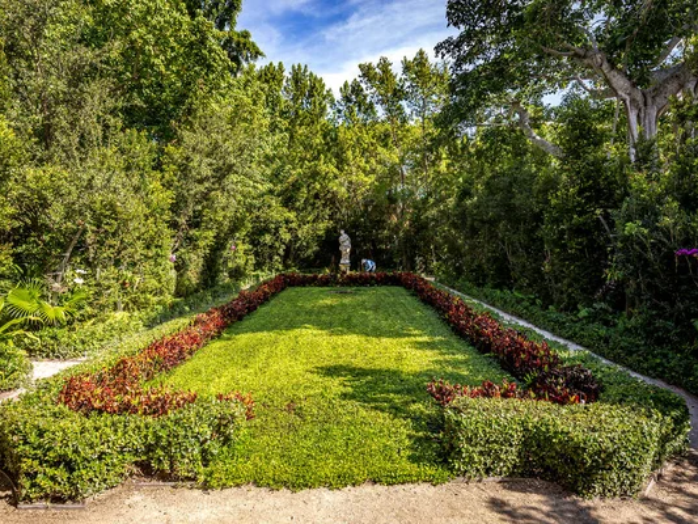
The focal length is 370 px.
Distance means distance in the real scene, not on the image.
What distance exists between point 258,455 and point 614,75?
13545 millimetres

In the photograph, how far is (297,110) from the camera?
28.0 meters

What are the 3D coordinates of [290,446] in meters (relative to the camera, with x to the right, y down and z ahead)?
(-0.71, 2.20, 4.41)

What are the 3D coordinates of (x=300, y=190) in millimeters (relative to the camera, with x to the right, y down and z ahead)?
(-2844, -4162, 21547)

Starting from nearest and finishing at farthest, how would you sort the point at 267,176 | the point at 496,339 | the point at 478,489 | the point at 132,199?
the point at 478,489 → the point at 496,339 → the point at 132,199 → the point at 267,176

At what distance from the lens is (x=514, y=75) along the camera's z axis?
476 inches

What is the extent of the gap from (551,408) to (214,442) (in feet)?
12.8

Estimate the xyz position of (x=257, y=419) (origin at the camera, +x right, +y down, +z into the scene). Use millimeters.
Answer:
(-1262, 2163, 5054)

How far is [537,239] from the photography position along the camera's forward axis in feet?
41.9

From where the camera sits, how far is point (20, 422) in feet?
12.1

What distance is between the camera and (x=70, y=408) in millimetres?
4371

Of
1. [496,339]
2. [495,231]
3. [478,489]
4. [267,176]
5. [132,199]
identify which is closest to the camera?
[478,489]

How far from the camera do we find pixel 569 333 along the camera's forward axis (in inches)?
358

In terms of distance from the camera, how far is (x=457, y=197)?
17382 millimetres

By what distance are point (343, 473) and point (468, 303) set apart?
8969 mm

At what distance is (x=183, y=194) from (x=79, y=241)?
4164mm

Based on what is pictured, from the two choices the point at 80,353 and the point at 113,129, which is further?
the point at 113,129

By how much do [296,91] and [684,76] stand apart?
23425 millimetres

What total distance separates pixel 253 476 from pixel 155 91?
1555 centimetres

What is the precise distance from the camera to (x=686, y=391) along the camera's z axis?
20.6 feet

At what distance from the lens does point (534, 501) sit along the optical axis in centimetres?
373

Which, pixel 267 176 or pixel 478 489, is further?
pixel 267 176

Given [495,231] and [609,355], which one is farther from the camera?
[495,231]
